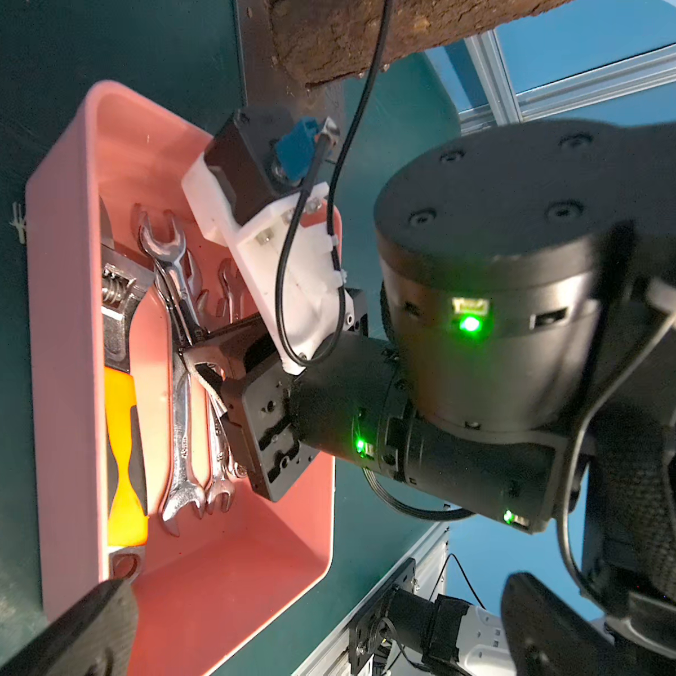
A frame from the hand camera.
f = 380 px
| L/R of the open-end wrench at (173, 275) w.r.t. gripper | Left |
| the adjustable wrench at (119, 408) left-right relation to gripper | Left |
